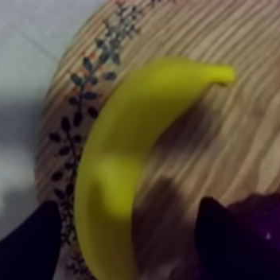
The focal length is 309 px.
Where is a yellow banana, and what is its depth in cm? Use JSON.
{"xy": [127, 159], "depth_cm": 15.8}
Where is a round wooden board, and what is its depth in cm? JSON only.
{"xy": [254, 119], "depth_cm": 19.1}
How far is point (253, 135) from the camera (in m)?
0.192
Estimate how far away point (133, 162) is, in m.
0.160
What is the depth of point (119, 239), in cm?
16.6
